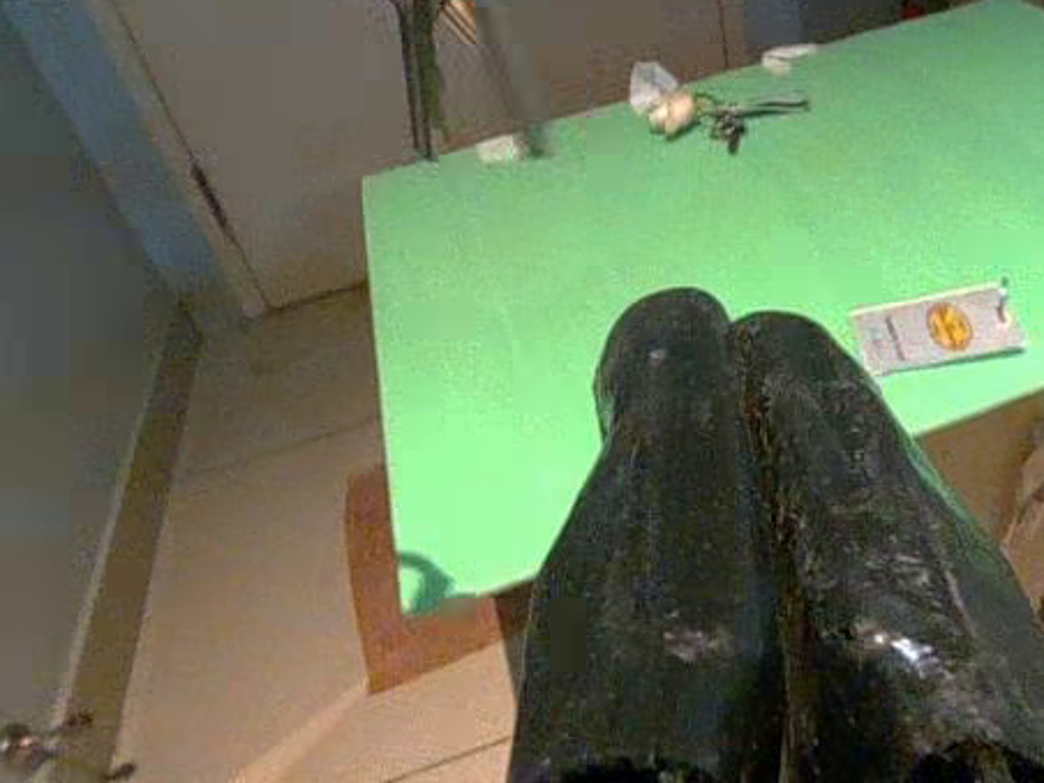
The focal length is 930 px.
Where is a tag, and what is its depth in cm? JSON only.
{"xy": [966, 324], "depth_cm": 48.2}
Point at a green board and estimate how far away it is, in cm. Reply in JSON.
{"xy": [996, 139], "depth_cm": 63.0}
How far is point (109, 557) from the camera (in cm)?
106.4
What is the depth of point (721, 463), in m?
0.067
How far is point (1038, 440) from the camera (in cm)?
48.6
